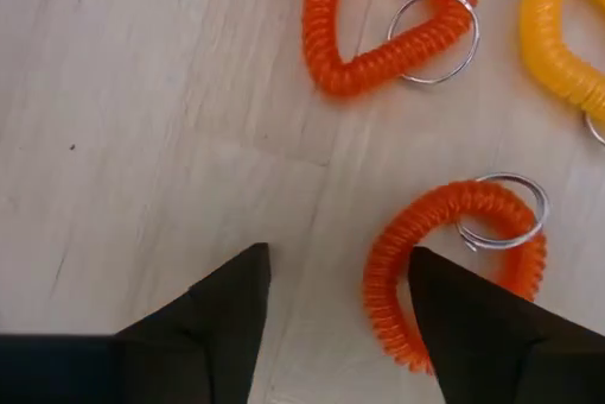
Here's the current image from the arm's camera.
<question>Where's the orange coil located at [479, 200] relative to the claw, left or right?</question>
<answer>right</answer>
